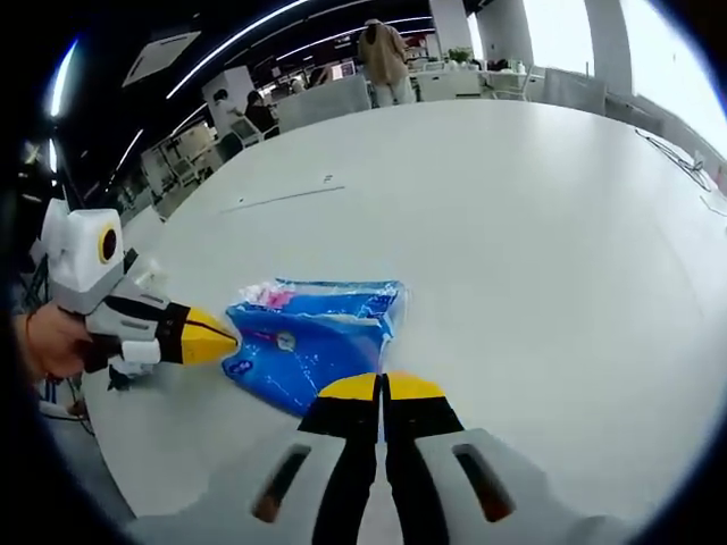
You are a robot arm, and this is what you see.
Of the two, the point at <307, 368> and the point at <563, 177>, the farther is the point at <563, 177>.
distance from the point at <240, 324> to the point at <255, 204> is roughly 0.29 m
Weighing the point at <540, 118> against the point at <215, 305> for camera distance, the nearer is the point at <215, 305>.
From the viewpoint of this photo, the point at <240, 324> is 0.16 m away.
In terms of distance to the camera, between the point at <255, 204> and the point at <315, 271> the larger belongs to the point at <255, 204>.
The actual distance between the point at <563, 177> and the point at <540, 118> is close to 0.37 m.
